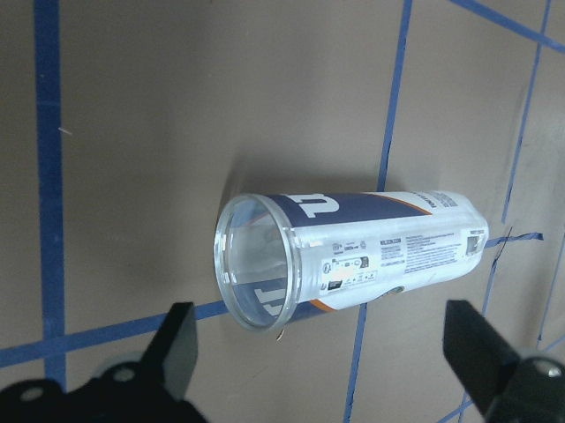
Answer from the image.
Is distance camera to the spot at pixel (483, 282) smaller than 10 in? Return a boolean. false
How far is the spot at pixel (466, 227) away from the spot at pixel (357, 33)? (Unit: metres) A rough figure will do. 0.16 m
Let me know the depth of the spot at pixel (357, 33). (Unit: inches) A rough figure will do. 11 in
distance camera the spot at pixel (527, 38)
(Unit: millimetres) 437 mm
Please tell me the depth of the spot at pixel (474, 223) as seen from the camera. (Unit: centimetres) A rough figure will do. 31 cm
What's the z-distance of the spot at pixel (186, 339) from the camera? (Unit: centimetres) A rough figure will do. 13 cm
